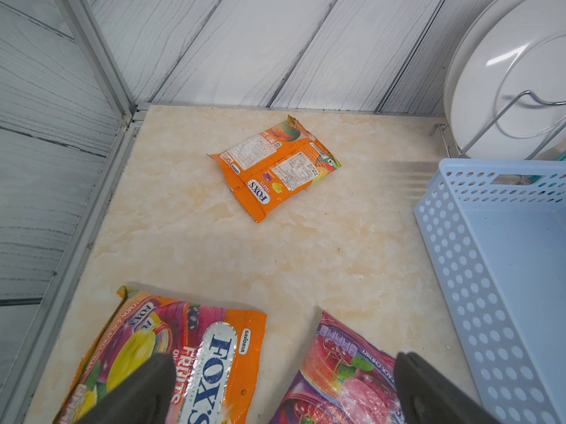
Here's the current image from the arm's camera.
Relative to the gripper, where exactly is the purple bag at [341, 374]: left/right, above/below, ahead/behind?
1: left 62 millimetres, up 138 millimetres and forward 81 millimetres
2: left 62 millimetres, down 138 millimetres and forward 81 millimetres
3: right 62 millimetres, down 138 millimetres and forward 81 millimetres
4: right 62 millimetres, up 138 millimetres and forward 81 millimetres
Answer: 3
